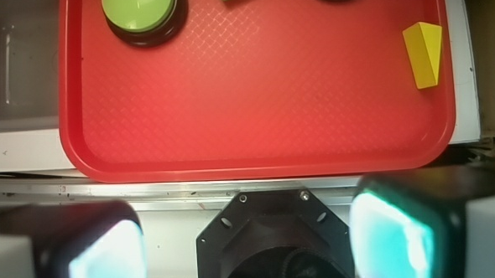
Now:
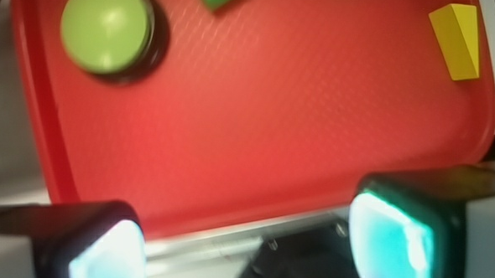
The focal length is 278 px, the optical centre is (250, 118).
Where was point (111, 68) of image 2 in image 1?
[134, 31]
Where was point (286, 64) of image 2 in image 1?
[278, 53]
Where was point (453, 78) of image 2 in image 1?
[418, 87]
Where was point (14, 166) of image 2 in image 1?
[32, 106]
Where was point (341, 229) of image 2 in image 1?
[305, 196]
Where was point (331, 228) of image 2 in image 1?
[297, 194]
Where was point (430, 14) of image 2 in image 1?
[404, 31]
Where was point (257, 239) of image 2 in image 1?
[232, 198]
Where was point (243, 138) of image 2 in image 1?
[233, 108]
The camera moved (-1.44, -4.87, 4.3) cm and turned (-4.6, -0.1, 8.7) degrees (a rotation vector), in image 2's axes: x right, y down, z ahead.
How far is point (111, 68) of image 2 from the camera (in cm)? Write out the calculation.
In image 1: (134, 31)
Lens distortion: small
Corrected for the turn = (134, 31) rotated by (4.6, 0.1, -8.7) degrees = (118, 25)
Shift in y = 25 − 68 = -43 px
Pixels from centre = 25 − 118 = -93 px
Depth = (focal length × move down − pixels from centre × move ahead) / shift = (278 × (-4.87) − (-93) × 4.3) / (-43) = (-1353.86 − (-399.9)) / (-43) = -953.96 / (-43) = 22.2 cm
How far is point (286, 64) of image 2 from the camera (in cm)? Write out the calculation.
In image 1: (278, 53)
Lens distortion: small
Corrected for the turn = (278, 53) rotated by (4.6, 0.1, -8.7) degrees = (267, 25)
Shift in y = 25 − 64 = -39 px
Pixels from centre = 25 − 118 = -93 px
Depth = (focal length × move down − pixels from centre × move ahead) / shift = (278 × (-4.87) − (-93) × 4.3) / (-39) = (-1353.86 − (-399.9)) / (-39) = -953.96 / (-39) = 24.5 cm
